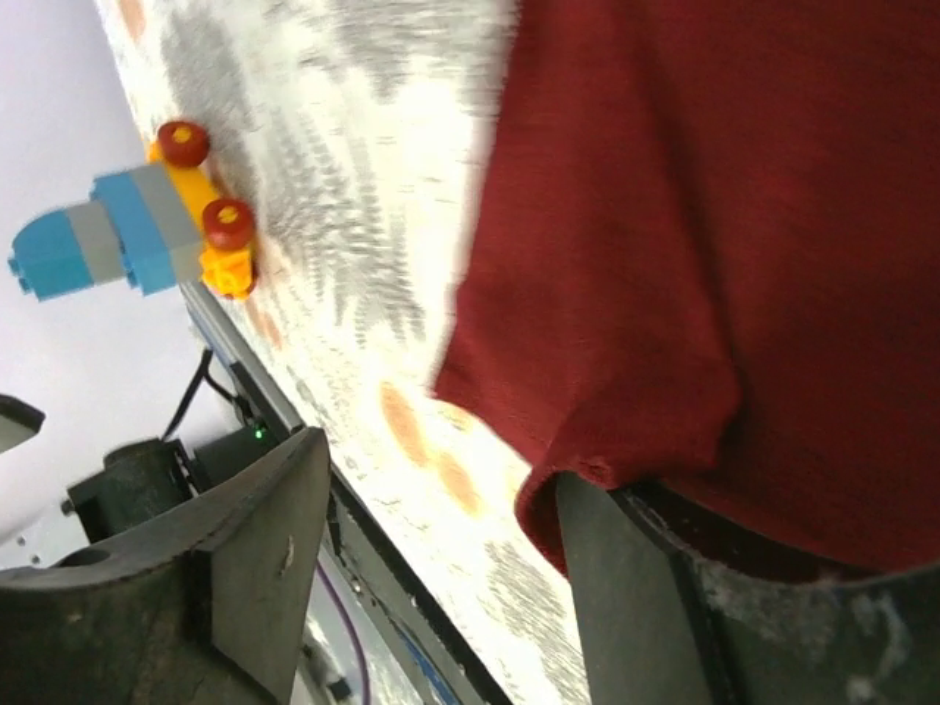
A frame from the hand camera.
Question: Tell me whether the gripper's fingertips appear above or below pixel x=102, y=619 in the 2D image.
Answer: above

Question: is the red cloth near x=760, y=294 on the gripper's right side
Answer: yes

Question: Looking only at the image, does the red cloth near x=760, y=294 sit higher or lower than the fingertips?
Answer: higher

